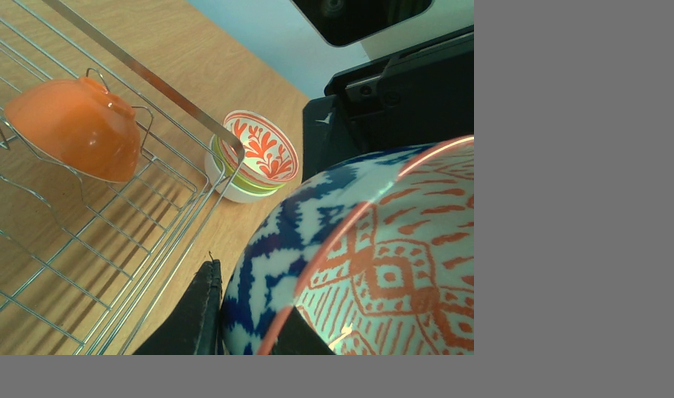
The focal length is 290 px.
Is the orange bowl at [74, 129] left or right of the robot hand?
Left, no doubt.
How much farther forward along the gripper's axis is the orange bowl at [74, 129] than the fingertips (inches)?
Still 5.6 in.
